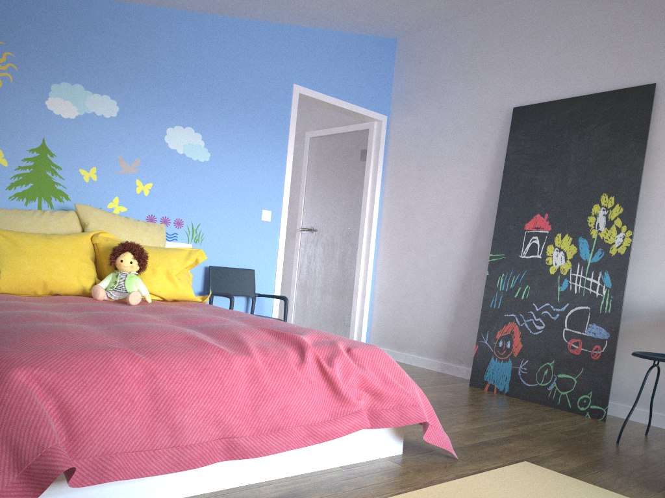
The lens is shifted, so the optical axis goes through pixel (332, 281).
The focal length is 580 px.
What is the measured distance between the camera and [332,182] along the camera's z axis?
5468 mm

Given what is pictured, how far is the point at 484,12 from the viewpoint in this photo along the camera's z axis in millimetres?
4416

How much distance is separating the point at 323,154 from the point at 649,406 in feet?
11.6

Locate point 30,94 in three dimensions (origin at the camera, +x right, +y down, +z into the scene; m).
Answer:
(-1.73, -1.07, 3.29)

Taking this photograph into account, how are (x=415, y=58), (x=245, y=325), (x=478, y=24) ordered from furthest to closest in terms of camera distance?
1. (x=415, y=58)
2. (x=478, y=24)
3. (x=245, y=325)

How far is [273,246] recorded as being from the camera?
445 centimetres

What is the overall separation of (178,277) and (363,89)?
103 inches

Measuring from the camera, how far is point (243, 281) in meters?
4.22

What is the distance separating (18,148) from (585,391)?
11.8 feet

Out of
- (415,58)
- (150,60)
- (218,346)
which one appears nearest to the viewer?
(218,346)

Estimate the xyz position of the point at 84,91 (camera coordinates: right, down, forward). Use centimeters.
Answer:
(-150, -115, 348)

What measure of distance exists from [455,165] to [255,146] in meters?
1.57

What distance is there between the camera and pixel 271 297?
13.7 feet

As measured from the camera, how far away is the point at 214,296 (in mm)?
4150

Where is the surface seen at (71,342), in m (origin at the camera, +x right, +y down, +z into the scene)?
(-0.76, 0.18, 1.68)

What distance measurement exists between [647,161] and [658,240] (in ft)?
1.60

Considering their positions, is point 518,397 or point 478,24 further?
point 478,24

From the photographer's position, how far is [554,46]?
156 inches

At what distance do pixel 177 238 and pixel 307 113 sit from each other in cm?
272

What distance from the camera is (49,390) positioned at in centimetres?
148

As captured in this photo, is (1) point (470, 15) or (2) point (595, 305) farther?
(1) point (470, 15)

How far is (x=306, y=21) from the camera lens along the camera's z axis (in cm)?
434

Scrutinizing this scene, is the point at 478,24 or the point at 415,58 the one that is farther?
the point at 415,58
